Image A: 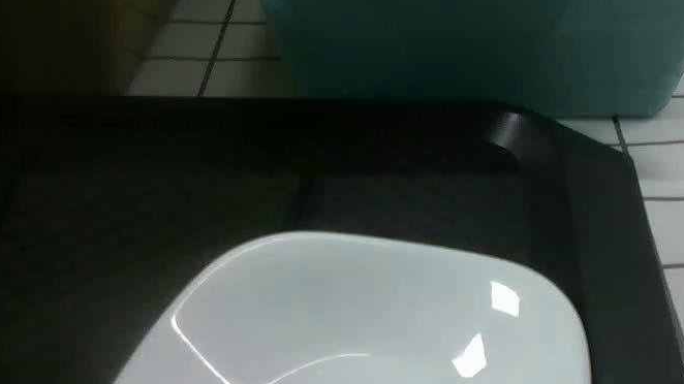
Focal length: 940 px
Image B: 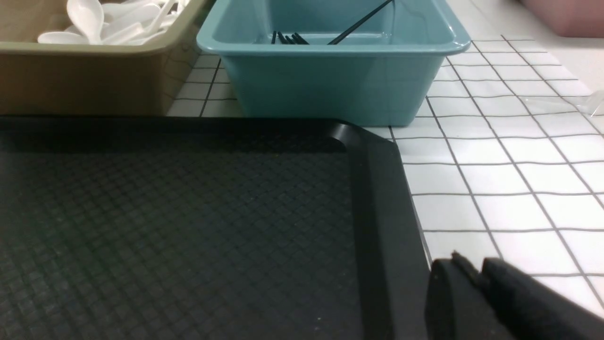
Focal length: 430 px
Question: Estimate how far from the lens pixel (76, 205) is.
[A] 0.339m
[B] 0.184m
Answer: [A]

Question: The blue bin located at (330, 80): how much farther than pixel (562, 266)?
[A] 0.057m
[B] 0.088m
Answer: [B]

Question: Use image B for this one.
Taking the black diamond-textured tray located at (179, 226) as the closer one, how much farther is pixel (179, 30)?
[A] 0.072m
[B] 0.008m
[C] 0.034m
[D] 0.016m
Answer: [A]

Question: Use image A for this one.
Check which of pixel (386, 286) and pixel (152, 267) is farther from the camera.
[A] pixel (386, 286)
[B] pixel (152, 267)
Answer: [B]

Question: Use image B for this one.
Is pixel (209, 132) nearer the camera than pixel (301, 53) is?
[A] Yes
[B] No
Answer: [B]

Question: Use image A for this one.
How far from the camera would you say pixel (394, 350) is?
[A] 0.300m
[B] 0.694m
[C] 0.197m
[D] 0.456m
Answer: [A]

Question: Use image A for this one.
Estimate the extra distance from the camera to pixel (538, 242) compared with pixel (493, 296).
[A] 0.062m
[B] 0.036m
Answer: [A]

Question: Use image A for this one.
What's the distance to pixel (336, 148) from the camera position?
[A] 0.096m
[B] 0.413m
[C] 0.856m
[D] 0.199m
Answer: [B]

